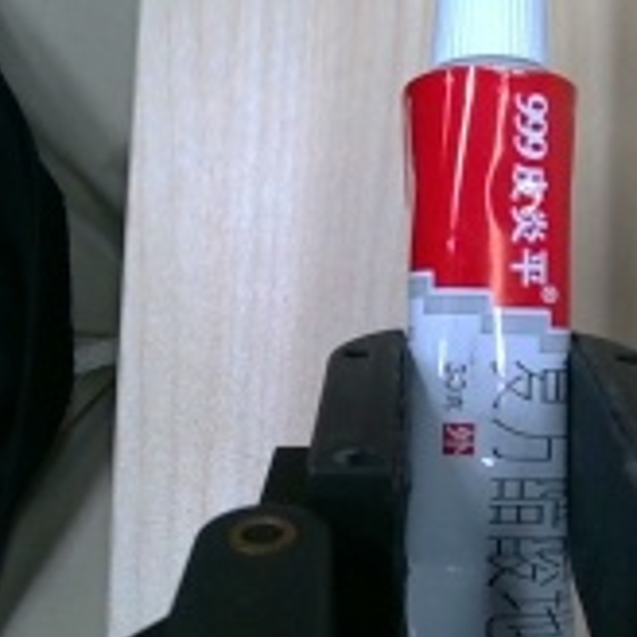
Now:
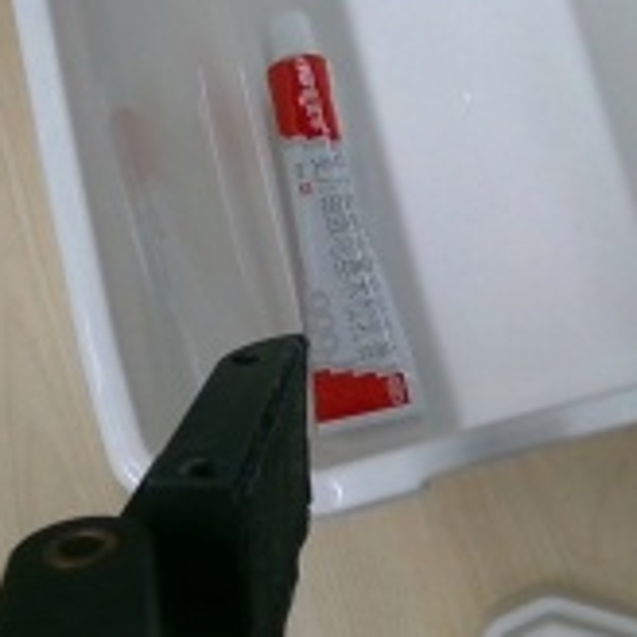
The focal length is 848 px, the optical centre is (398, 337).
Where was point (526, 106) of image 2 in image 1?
out of view
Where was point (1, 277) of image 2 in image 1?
hidden
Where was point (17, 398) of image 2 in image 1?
hidden
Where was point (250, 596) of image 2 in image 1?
on the gripper
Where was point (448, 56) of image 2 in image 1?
out of view
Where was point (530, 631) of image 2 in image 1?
out of view
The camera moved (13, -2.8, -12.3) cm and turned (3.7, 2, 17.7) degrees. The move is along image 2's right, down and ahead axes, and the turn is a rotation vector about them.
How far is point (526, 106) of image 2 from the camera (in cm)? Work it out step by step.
In image 1: out of view, so can't triangulate
Estimated depth: about 28.1 cm
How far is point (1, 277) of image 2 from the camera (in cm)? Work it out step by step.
In image 1: hidden, so can't triangulate
Estimated depth: about 29.4 cm
